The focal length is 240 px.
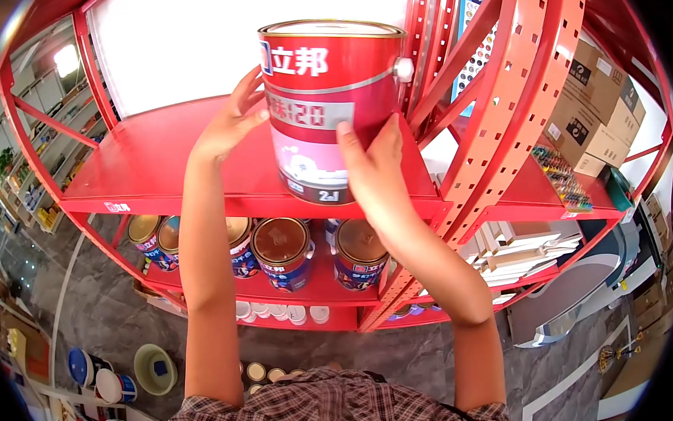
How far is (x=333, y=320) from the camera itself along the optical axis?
1.350 metres

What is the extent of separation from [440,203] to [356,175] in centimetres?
21.9

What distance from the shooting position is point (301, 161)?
0.292 m

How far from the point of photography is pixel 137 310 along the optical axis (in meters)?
1.332

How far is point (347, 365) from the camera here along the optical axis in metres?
1.217

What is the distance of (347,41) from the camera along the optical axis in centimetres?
20.4

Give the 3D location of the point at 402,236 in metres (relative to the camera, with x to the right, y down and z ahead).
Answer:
(0.063, 0.025, 0.219)

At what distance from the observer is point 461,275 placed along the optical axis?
244 millimetres

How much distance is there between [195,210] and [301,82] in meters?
0.207

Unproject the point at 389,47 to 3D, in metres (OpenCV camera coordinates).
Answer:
(0.060, -0.178, 0.211)

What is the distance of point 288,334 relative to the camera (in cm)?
134.7

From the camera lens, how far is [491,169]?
302 mm

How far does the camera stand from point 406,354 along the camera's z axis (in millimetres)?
1346

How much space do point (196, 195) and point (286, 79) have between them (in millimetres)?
184

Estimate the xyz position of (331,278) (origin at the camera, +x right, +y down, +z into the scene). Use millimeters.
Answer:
(-19, 251, 850)
